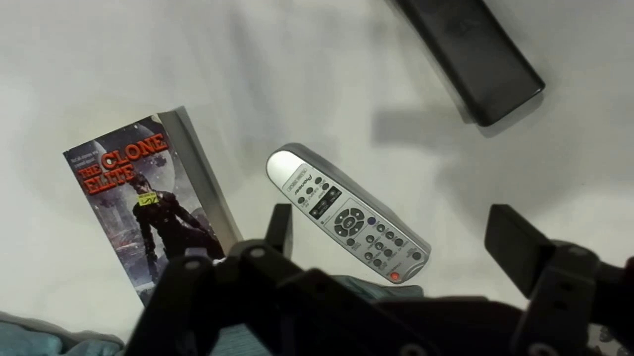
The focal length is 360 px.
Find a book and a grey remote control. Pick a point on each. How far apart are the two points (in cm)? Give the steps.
Book: pixel (141, 168), depth ≈ 31.4 cm
Grey remote control: pixel (344, 210), depth ≈ 31.2 cm
Offset in the image plane ≈ 17.8 cm
Depth offset = 31.4 - 31.2 = 0.2 cm
Total distance = sqrt(offset in the image plane^2 + depth offset^2) = sqrt(17.8^2 + 0.2^2) = 17.8 cm
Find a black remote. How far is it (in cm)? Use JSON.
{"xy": [492, 74], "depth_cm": 26.9}
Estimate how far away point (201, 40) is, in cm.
30.6
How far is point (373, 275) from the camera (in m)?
0.347
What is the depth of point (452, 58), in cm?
27.0
